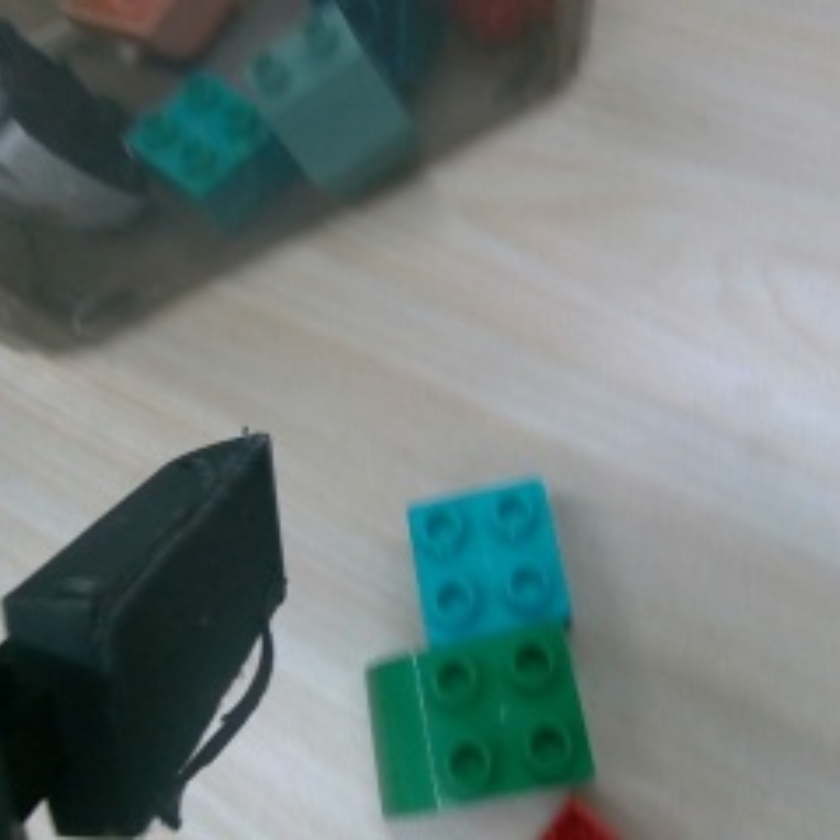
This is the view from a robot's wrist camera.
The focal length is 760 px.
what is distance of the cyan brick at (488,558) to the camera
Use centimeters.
16.6 centimeters

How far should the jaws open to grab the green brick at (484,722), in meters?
0.030 meters

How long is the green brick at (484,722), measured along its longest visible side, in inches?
1.7 inches

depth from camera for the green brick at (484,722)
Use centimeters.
15.3 centimeters

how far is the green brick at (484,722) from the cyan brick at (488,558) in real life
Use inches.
1.3 inches

